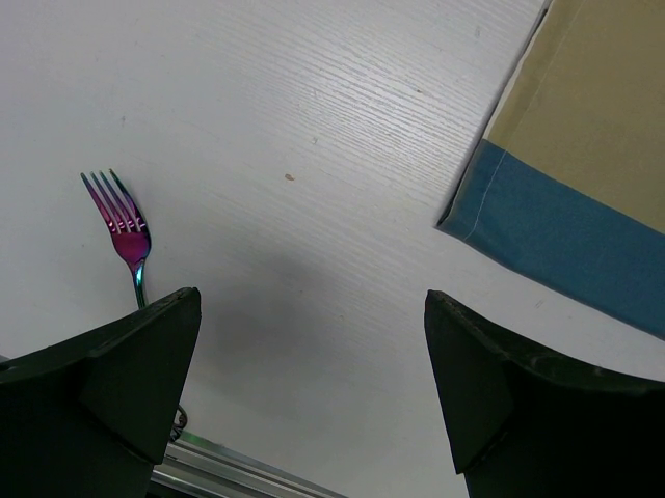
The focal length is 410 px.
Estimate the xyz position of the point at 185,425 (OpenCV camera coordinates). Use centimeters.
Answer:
(-10.6, 13.2, 30.9)

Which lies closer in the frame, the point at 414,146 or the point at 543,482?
the point at 543,482

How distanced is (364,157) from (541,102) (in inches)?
4.76

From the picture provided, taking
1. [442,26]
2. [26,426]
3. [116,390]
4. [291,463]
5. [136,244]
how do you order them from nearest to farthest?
[26,426] → [116,390] → [442,26] → [136,244] → [291,463]

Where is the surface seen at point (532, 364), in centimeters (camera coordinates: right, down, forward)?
(4.1, 2.2, 7.9)

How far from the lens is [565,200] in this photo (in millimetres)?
275

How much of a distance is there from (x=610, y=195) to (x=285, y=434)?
11.38 inches

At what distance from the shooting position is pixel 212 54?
0.854 ft

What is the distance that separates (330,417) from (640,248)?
25.2 cm

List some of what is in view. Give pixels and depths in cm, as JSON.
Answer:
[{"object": "purple fork", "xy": [128, 233], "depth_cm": 28.0}]

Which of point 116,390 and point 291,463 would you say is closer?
point 116,390

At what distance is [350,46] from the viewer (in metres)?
0.26

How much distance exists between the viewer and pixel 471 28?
258 mm

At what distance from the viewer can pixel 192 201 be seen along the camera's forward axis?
278mm

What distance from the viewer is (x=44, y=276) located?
0.29 metres

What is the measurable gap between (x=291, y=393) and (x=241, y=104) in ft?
0.68

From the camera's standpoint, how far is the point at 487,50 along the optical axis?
0.853 ft

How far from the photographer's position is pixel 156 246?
28.4cm
